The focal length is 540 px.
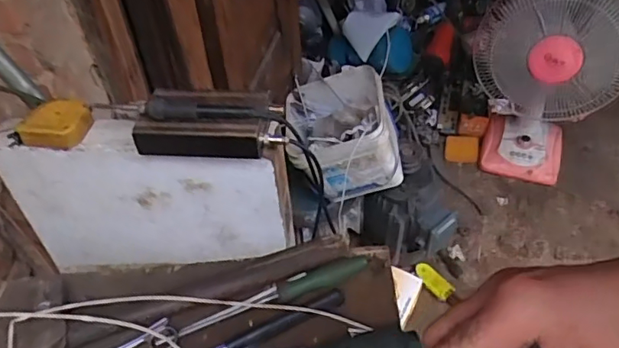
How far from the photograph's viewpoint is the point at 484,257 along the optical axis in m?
1.47

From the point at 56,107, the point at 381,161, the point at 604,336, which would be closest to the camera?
the point at 604,336

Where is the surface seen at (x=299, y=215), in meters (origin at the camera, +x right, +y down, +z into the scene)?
(-0.022, 0.096, 1.253)

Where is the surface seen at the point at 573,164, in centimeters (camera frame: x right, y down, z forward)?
(80.7, -2.9, 166.0)

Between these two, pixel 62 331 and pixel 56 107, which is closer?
pixel 62 331

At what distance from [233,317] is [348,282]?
5.19 inches

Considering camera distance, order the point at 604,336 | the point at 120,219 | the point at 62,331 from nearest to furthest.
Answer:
the point at 604,336
the point at 62,331
the point at 120,219

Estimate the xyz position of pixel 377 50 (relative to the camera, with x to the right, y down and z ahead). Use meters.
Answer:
(0.218, -0.399, 1.747)

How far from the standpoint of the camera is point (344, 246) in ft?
2.03

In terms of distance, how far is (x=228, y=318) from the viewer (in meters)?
0.59

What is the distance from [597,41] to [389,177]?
646 mm

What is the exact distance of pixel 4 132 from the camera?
67.0 centimetres

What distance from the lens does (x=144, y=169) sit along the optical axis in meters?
0.66

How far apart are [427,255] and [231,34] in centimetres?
77.5

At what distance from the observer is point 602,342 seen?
0.23 m

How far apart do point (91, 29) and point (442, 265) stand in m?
1.04

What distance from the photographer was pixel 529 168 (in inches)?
63.99

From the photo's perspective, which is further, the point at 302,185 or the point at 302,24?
the point at 302,24

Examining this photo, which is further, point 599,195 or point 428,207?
point 599,195

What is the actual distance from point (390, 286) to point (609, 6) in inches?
41.80

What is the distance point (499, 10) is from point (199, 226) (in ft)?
3.79

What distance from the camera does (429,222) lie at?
1.36m

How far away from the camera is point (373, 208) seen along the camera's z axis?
1455 mm
